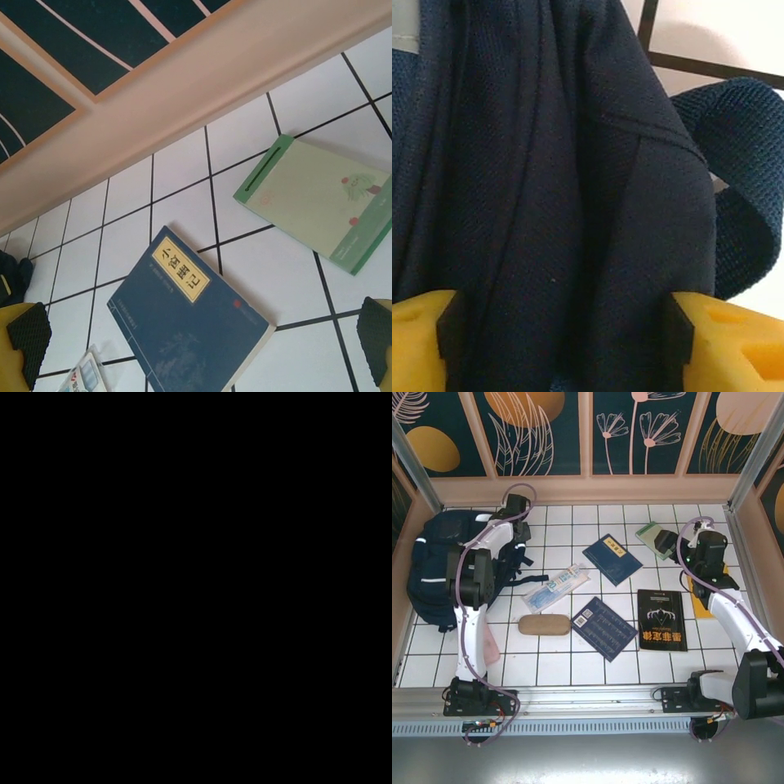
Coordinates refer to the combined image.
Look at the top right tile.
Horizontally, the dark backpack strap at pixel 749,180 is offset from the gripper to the right.
